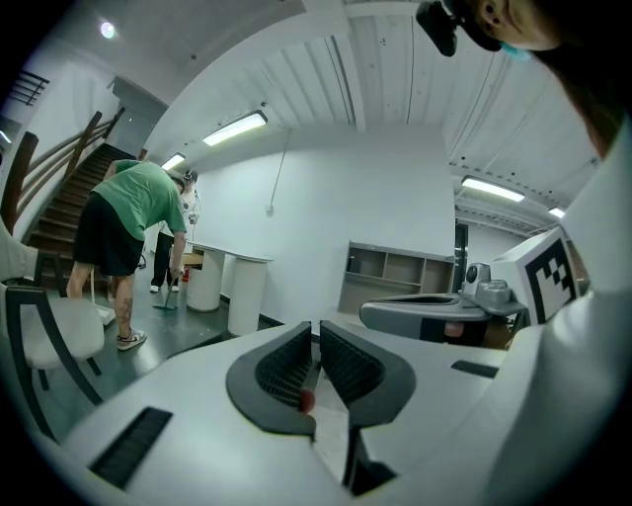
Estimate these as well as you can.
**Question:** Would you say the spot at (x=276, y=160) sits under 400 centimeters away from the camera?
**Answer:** Yes.

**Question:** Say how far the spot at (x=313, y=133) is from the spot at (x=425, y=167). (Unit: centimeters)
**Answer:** 139.4 centimeters.

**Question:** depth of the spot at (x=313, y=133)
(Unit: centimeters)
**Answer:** 164.7 centimeters.

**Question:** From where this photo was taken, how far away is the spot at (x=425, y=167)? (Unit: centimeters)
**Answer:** 116.9 centimeters.

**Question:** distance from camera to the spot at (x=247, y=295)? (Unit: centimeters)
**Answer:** 117.4 centimeters.

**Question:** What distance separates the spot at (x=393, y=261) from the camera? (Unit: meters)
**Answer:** 1.179 meters.

